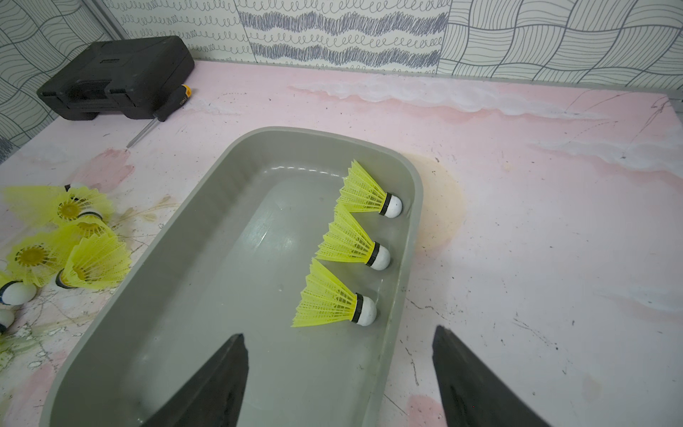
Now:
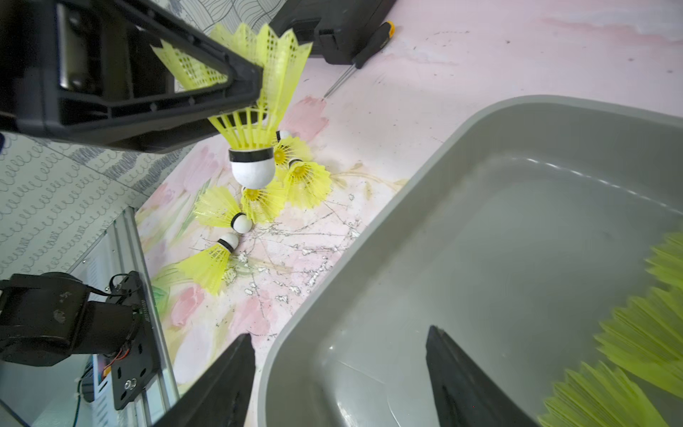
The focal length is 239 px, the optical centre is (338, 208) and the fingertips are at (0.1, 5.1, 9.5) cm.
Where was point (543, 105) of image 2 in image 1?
[271, 132]
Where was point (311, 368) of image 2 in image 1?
[123, 387]
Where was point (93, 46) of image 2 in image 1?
out of view
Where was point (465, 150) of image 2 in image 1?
[236, 166]
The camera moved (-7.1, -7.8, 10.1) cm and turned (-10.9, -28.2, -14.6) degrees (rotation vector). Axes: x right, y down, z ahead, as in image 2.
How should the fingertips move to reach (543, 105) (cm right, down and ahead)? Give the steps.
Match in image 1: (271, 132)
Lens distortion: small
Without the rotation = (271, 132) rotated by (10.9, 28.2, 14.6) degrees = (420, 77)
Shift in x = 420 - 543 = -123 px
Pixels from centre = 420 - 338 = 82 px
Depth = (focal length * move right - pixels from centre * move ahead) / shift = (239 * (-7.1) - 82 * 10.1) / (-123) = (-1696.9 - 828.2) / (-123) = -2525.1 / (-123) = 20.5 cm
Right of the camera: about 17.6 cm
Down from the camera: about -8.3 cm
Offset = (right, down, depth) - fingertips = (17.6, -8.3, 20.5) - (0.1, 5.1, 9.5) = (17.5, -13.4, 11.0) cm
Between the fingers? no
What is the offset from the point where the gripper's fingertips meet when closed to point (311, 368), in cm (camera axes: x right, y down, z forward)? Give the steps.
Match in image 1: (123, 387)
Lens distortion: small
Without the rotation = (123, 387) rotated by (10.9, 28.2, 14.6) degrees = (268, 264)
Shift in y = 264 - 368 = -104 px
Pixels from centre = 264 - 208 = 56 px
Depth = (focal length * move down - pixels from centre * move ahead) / shift = (239 * (-7.8) - 56 * 10.1) / (-104) = (-1864.2 - 565.6) / (-104) = -2429.8 / (-104) = 23.4 cm
Right of the camera: about -2.6 cm
Down from the camera: about 14.6 cm
Offset = (right, down, depth) - fingertips = (-2.6, 14.6, 23.4) - (0.1, 5.1, 9.5) = (-2.7, 9.5, 13.9) cm
Between the fingers? no
